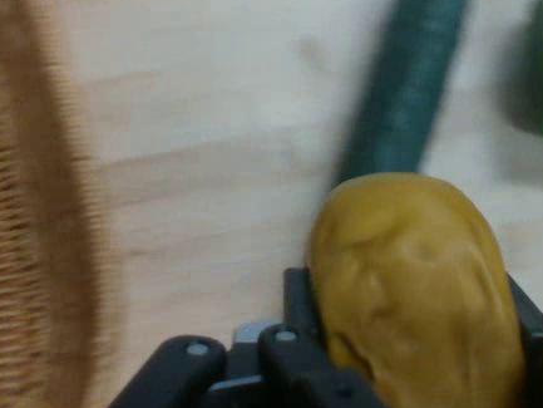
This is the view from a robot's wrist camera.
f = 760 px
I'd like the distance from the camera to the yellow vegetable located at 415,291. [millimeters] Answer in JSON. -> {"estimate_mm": 143}
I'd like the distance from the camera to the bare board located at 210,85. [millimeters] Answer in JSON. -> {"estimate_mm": 386}
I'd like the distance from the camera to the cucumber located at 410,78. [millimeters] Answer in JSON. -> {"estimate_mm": 351}
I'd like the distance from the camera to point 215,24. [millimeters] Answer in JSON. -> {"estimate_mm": 394}
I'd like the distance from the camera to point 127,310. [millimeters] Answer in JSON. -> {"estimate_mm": 360}
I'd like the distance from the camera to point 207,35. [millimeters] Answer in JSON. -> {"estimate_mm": 393}
